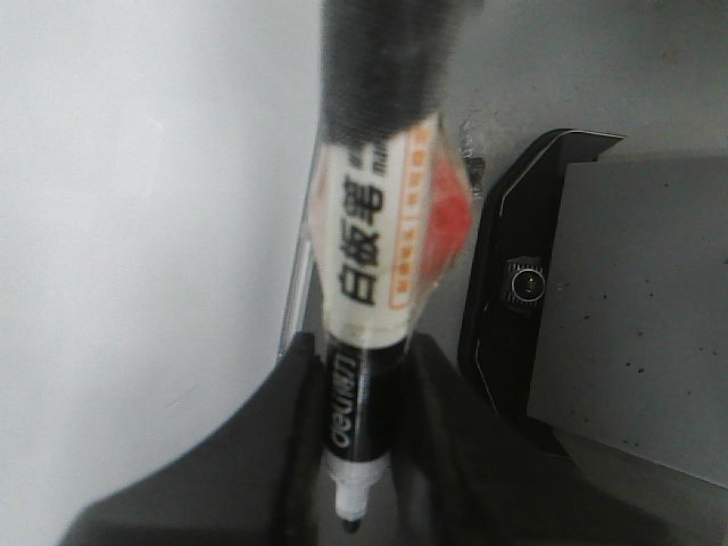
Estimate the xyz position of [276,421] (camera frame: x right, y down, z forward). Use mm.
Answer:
(-13, 26, 84)

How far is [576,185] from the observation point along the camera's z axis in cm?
79.8

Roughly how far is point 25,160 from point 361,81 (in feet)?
0.67

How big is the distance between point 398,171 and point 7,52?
0.21 meters

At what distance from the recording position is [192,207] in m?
0.29

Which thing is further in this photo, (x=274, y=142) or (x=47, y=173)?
(x=274, y=142)

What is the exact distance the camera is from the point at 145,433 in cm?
28.8

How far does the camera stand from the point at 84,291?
25.3 cm

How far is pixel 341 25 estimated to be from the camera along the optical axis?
0.244 feet

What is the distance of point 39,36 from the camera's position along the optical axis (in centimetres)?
22.5

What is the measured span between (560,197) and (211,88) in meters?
0.68

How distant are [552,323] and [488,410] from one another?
0.75 metres

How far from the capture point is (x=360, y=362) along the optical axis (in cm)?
9.9

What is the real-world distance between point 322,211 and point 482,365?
87.3 cm

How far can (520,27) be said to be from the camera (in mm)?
1051

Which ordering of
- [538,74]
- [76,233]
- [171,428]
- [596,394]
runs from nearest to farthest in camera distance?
[76,233] → [171,428] → [596,394] → [538,74]

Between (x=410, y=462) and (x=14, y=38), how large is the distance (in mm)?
222

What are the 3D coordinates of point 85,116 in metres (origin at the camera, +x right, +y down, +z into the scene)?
(-0.121, -0.057, 0.244)

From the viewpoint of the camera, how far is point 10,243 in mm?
226

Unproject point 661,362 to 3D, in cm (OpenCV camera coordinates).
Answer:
(30.0, 11.6, 57.0)

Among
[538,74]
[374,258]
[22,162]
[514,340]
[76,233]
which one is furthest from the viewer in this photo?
[538,74]

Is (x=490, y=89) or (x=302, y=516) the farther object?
(x=490, y=89)

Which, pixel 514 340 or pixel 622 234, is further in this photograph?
pixel 514 340
